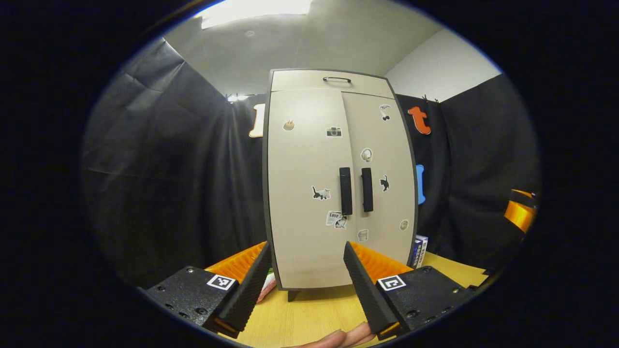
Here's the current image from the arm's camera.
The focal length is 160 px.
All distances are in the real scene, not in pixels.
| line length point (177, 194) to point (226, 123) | 66.8 centimetres |
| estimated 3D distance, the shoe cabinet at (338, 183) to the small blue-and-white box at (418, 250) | 46.3 centimetres |
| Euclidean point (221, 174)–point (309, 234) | 68.4 centimetres |
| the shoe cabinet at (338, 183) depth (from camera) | 39.3 centimetres |
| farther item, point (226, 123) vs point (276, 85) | point (226, 123) |
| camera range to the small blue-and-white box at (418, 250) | 42.0 centimetres |
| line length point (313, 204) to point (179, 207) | 52.7 centimetres |
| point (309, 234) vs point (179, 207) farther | point (179, 207) |
